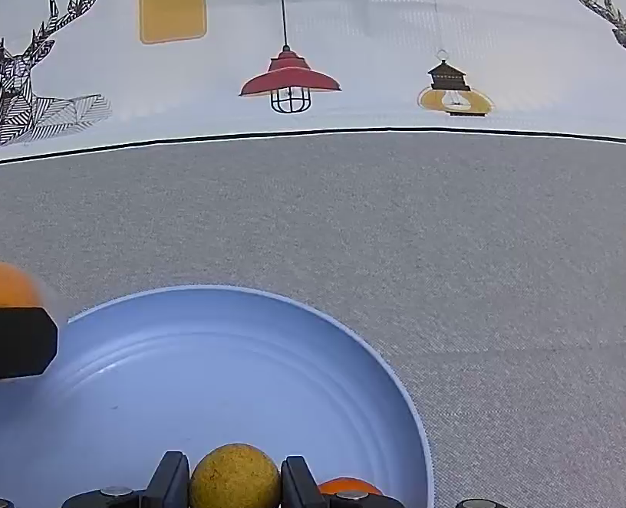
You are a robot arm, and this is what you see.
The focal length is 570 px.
Tell me how far into the scene the spot at (474, 494) sits, measured from the camera. Measure in millimeters. No need to be exact. Answer in a sentence. It's 222 mm away.
Tell me the distance between the camera and the spot at (84, 37). Measure in millimeters. No need to be exact. Tell me briefly. Around 482 mm.
distance from camera to the spot at (518, 196), in millimeters? No need to be exact. Answer in a sentence. I'd estimate 379 mm.
Depth of the spot at (351, 222) from the viewer, in millimeters? No need to be exact. Tell me briefly. Maybe 355 mm.
